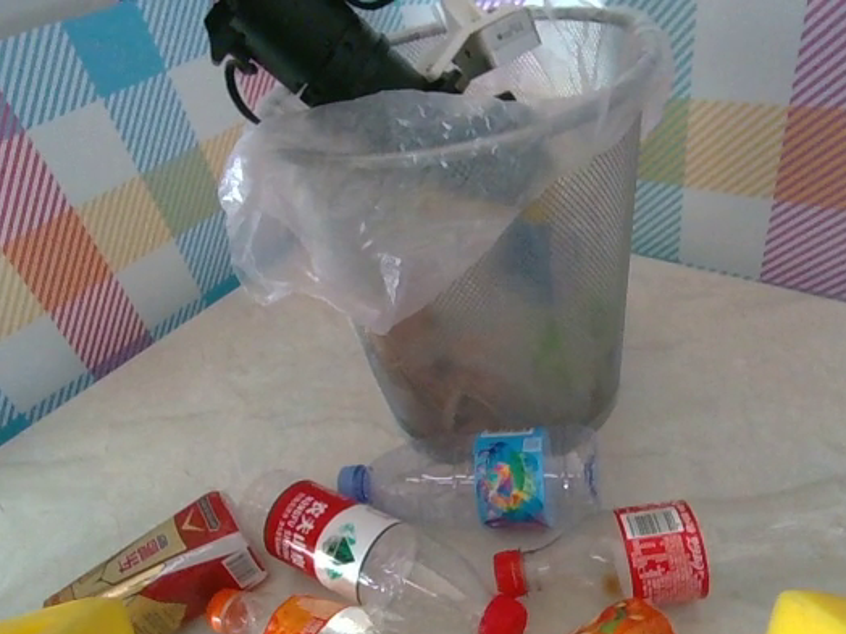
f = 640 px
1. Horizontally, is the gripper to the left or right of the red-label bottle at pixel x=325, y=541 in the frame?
right
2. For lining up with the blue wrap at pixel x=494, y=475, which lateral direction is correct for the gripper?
right
